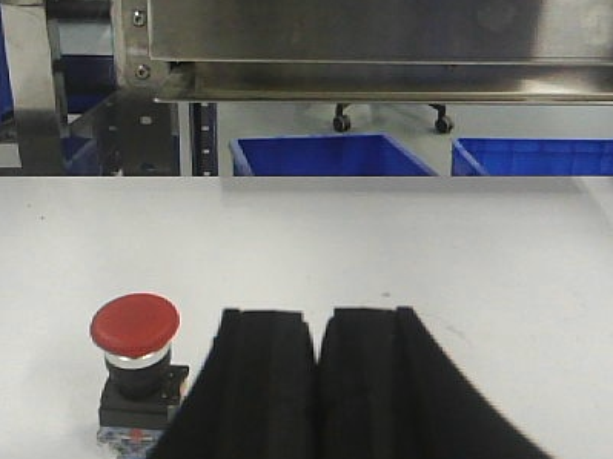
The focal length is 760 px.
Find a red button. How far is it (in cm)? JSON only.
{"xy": [131, 326], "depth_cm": 33.6}
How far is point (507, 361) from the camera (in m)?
0.414
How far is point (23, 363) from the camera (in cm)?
40.9
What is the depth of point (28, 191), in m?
0.582
